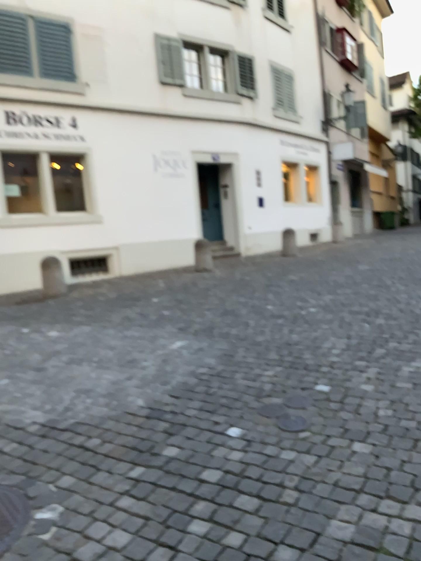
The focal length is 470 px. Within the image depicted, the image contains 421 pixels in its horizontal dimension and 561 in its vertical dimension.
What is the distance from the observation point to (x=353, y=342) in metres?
3.93

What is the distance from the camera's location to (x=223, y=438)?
2.62 meters

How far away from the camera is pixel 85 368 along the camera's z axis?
154 inches

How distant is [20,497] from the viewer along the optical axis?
231cm

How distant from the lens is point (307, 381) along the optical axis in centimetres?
325

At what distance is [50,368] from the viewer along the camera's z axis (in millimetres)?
3996

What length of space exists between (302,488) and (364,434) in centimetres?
58

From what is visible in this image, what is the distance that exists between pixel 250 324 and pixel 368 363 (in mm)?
1484

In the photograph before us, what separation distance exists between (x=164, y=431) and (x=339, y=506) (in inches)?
44.1

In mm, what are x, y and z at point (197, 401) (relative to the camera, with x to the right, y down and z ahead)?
(-80, 833, 3115)

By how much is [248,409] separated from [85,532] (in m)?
1.23

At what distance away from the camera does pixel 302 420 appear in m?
2.72

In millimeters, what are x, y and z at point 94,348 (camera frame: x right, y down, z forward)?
(-1071, 689, 4406)

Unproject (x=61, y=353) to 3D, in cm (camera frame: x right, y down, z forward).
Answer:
(-136, 72, 436)

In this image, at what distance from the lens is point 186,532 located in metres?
1.94

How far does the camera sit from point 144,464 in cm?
244

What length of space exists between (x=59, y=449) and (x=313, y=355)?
1993mm
